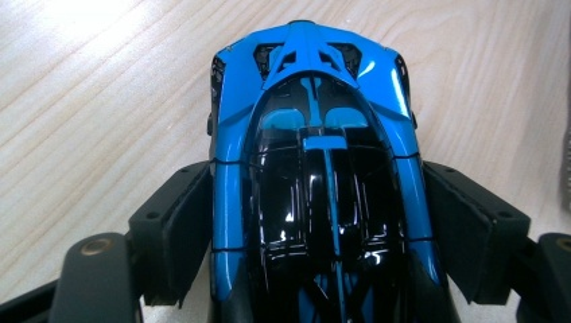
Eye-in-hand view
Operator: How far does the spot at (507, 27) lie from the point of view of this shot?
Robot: That's 14.0 centimetres.
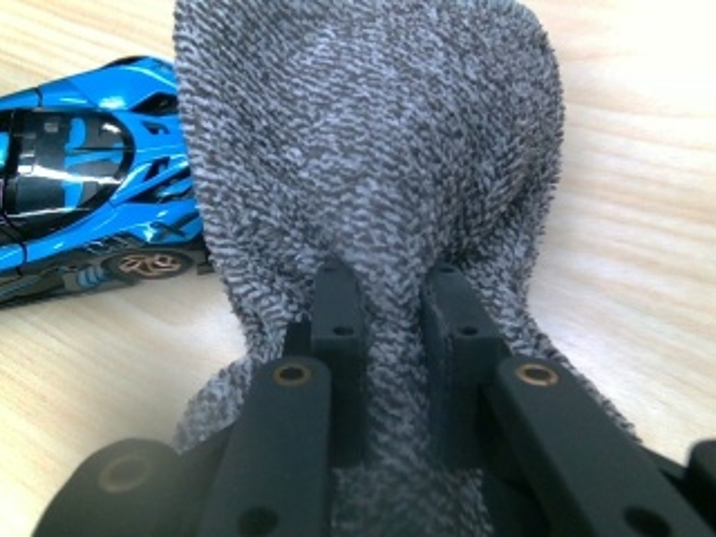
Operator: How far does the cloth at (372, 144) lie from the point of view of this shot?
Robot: That's 9.7 centimetres.
